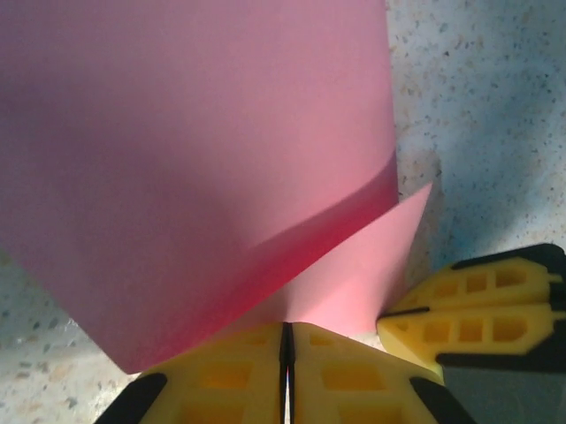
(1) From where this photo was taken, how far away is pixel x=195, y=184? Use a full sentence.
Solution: In camera coordinates, pixel x=195, y=184 has a depth of 8.6 centimeters.
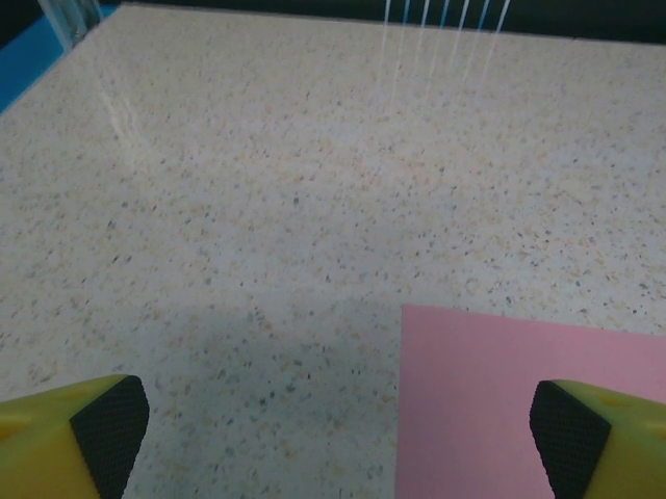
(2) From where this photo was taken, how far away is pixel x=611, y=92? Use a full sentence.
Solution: In camera coordinates, pixel x=611, y=92 has a depth of 31.9 centimeters.
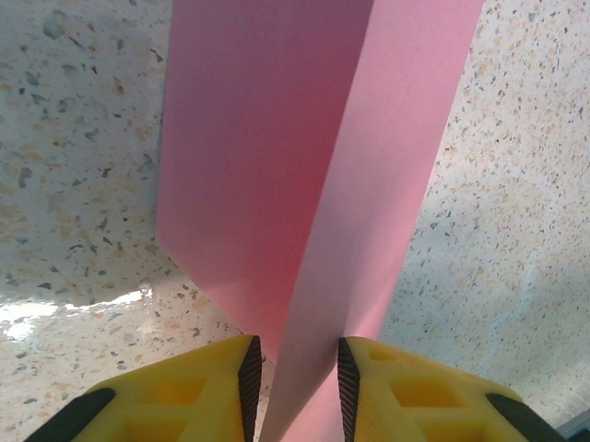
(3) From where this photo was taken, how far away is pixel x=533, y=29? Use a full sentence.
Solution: In camera coordinates, pixel x=533, y=29 has a depth of 15.0 centimeters.
